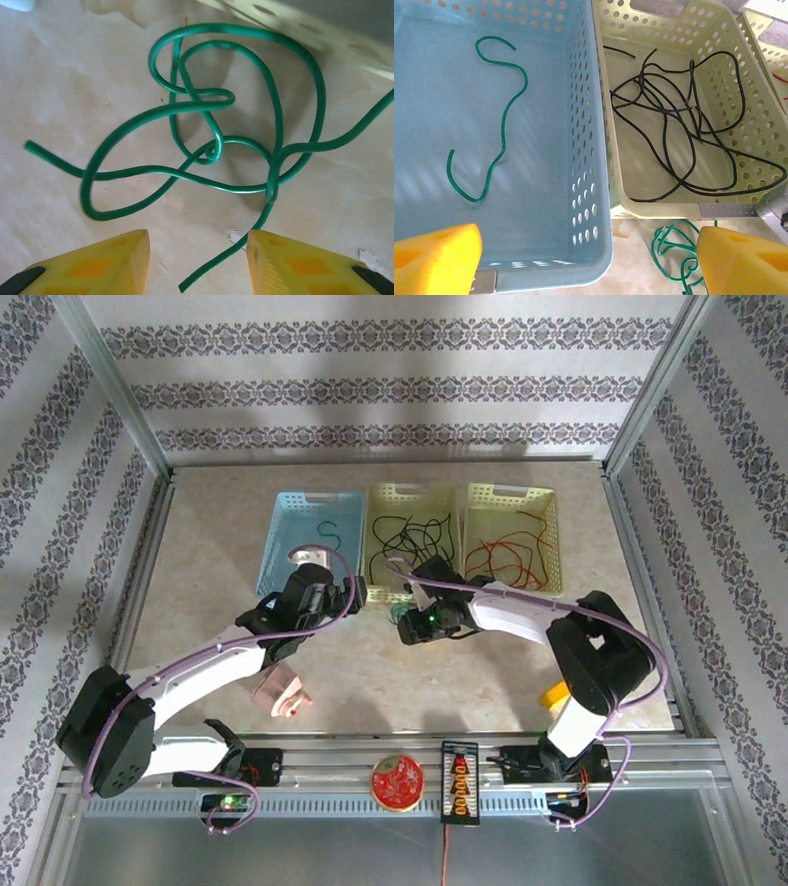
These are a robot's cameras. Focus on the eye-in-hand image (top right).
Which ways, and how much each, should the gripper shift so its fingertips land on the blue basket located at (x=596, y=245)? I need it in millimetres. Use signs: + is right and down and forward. [5, 51, 43]
